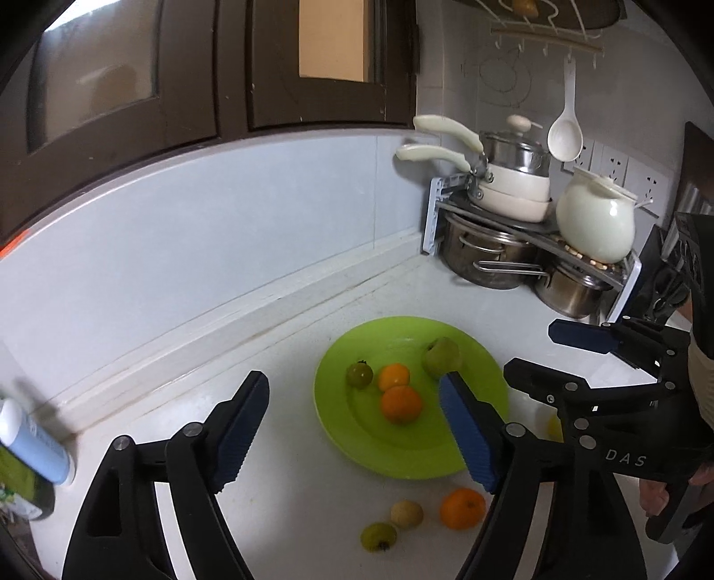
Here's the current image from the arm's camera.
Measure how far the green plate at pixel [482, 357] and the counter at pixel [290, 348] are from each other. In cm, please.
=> 25.0
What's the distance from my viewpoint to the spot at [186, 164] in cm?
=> 21.6
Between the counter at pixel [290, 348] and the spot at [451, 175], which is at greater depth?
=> spot at [451, 175]
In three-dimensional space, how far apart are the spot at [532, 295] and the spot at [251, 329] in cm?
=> 50.4
